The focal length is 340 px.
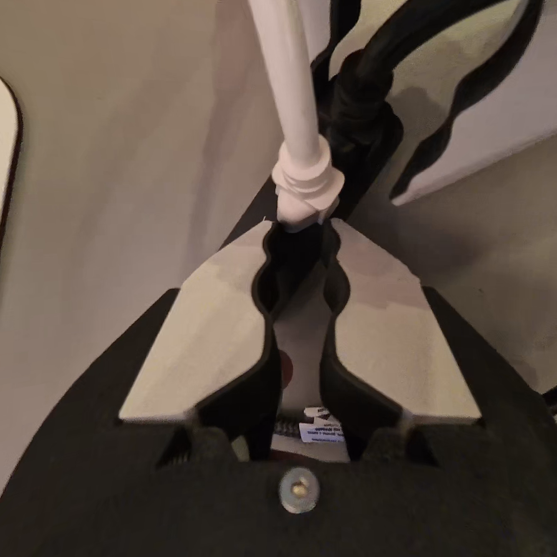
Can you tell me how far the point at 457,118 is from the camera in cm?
7.8

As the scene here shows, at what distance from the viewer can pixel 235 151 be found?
0.166 metres

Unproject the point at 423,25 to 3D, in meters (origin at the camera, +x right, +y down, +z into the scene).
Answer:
(0.028, -0.049, 0.060)

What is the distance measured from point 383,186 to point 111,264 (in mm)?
143

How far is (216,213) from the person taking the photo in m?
0.170

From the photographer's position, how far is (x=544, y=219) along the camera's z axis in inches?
6.16

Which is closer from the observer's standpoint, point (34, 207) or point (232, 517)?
point (232, 517)

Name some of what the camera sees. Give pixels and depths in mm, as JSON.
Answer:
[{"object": "grey worktop", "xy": [97, 29], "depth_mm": 164}, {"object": "white plug", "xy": [306, 187], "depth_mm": 96}]

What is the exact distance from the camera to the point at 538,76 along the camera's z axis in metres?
0.063

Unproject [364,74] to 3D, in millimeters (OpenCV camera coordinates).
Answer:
(21, -51, 79)

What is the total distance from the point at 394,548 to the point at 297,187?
0.266ft

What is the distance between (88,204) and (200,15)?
4.30 inches

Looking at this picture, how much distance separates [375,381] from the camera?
0.225 ft

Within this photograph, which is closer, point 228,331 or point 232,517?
point 232,517

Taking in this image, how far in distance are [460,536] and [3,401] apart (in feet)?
0.724

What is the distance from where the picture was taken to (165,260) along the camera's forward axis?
0.175 meters

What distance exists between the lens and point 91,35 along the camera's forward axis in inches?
6.49

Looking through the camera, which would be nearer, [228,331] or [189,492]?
[189,492]
